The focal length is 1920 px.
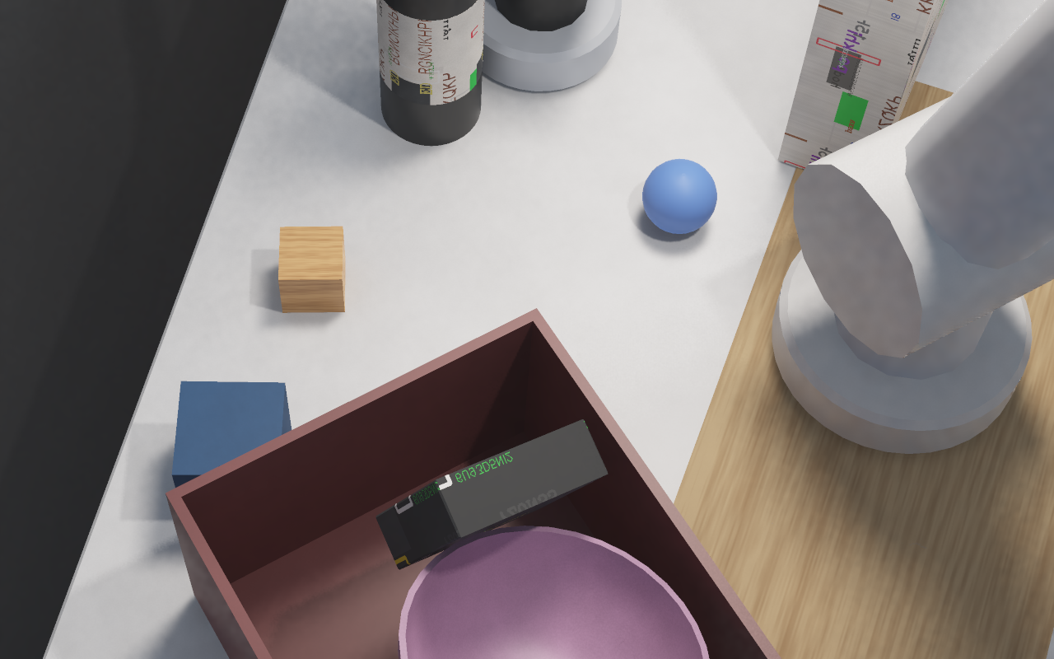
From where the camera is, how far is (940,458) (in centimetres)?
104.3

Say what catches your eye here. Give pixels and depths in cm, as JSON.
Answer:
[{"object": "block", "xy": [312, 269], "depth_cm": 104.8}, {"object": "box", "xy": [491, 493], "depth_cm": 84.2}]

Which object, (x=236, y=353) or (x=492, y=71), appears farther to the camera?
(x=492, y=71)

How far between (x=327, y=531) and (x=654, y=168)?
0.985 feet

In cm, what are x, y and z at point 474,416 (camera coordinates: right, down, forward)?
(-2.7, 4.5, 98.7)

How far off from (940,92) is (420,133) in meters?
0.319

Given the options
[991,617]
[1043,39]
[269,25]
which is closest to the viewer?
[1043,39]

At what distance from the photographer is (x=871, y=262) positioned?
0.932m

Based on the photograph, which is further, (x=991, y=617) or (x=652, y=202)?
(x=652, y=202)

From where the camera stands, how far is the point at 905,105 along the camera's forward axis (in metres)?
1.164

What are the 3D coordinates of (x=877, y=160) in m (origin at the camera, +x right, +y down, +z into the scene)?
(0.168, -0.081, 0.921)

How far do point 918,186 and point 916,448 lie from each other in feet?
0.623

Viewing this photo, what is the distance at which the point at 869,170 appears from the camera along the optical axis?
0.915m

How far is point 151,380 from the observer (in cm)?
104.8

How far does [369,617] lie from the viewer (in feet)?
3.214

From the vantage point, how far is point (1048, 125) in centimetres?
78.4

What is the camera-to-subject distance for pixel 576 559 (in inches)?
35.19

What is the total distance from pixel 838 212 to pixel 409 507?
0.850ft
